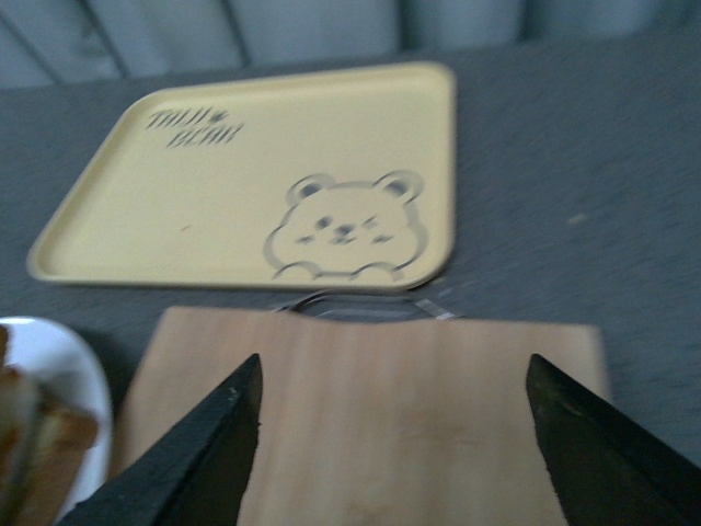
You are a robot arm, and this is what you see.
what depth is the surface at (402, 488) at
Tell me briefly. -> The camera sees the surface at (402, 488) at a depth of 18.3 cm.
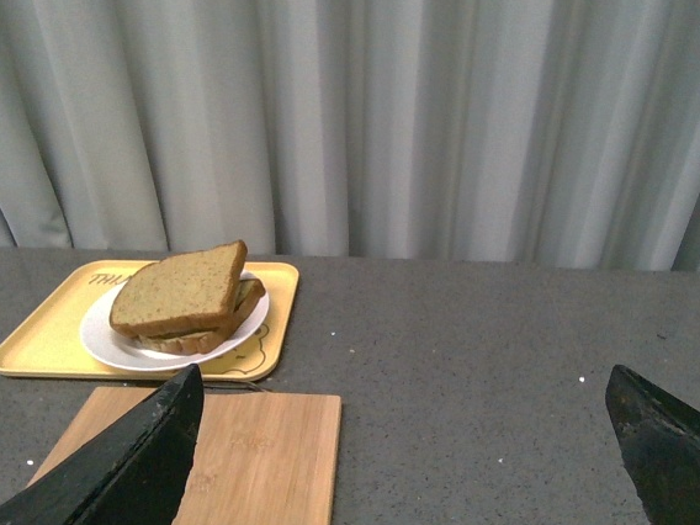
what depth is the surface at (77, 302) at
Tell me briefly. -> The camera sees the surface at (77, 302) at a depth of 63.6 cm.
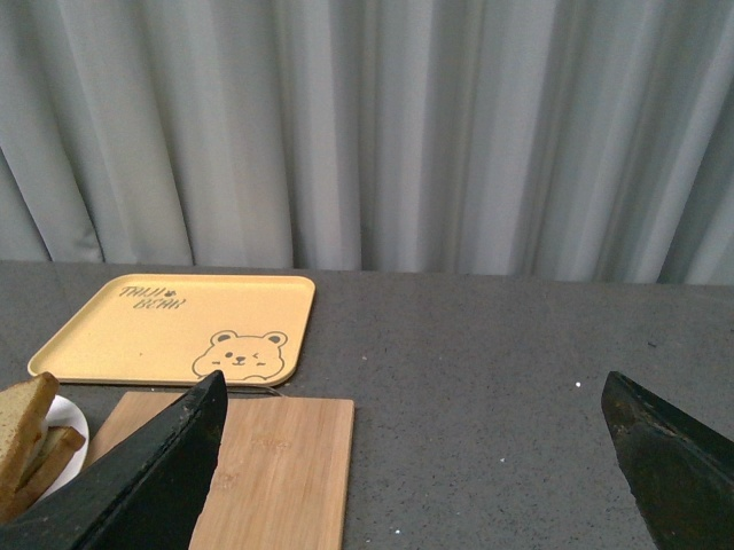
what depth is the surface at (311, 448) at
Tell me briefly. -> The camera sees the surface at (311, 448) at a depth of 41.0 cm.
